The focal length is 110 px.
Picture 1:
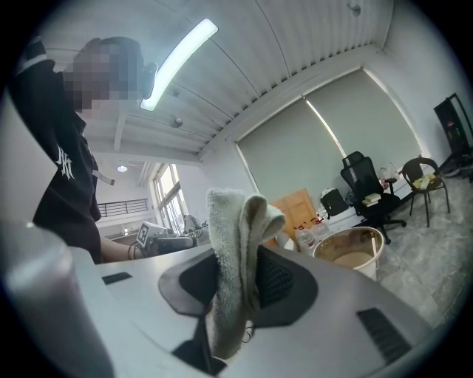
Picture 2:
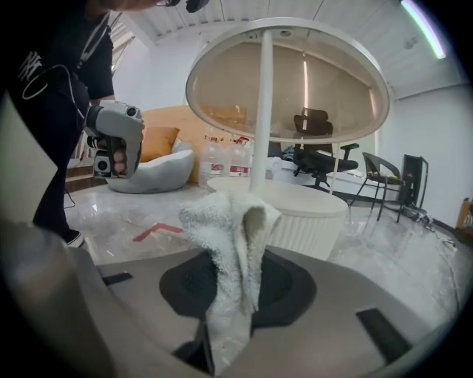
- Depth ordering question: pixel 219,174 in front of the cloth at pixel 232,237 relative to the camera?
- no
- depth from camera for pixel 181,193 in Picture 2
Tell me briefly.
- Approximately 83 cm.
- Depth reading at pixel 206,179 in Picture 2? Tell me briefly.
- That's 108 cm.
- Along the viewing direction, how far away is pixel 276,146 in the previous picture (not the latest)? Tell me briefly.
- Around 214 cm.
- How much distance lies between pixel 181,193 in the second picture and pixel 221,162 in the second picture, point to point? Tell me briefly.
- roughly 48 cm
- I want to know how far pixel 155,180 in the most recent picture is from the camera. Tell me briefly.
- Its depth is about 71 cm.
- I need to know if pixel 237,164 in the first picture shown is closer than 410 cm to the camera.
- yes
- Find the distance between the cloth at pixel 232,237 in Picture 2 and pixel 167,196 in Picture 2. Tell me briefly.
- ~83 cm
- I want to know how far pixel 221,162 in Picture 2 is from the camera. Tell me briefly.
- The camera is 108 cm from pixel 221,162 in Picture 2.
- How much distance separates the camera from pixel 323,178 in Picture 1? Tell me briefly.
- Looks like 173 cm.
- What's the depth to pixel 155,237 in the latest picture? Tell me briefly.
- It's roughly 31 cm from the lens.
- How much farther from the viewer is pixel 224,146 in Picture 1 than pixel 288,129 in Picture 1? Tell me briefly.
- About 62 cm further away.
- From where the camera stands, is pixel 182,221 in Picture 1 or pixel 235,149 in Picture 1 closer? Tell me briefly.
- Pretty sure it's pixel 235,149 in Picture 1.
